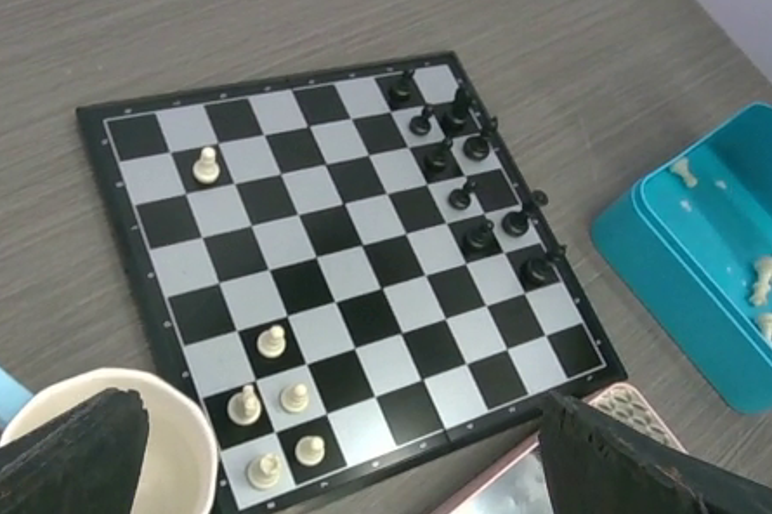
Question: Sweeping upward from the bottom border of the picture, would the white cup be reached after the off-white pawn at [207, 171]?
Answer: No

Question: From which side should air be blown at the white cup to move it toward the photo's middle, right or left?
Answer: Left

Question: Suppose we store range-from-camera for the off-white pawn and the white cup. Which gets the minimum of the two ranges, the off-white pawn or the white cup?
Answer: The white cup

